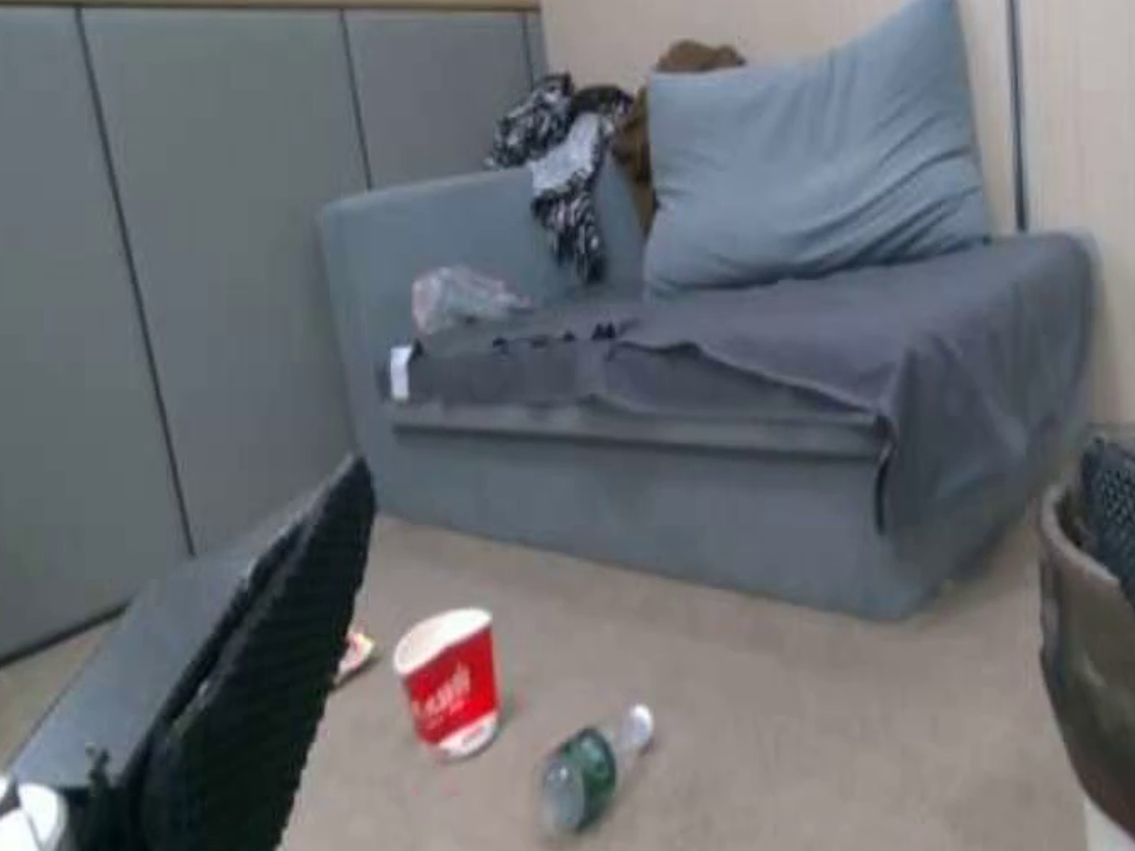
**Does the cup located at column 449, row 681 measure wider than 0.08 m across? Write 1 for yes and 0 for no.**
1

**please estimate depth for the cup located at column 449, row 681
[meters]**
Approximately 0.901 m.

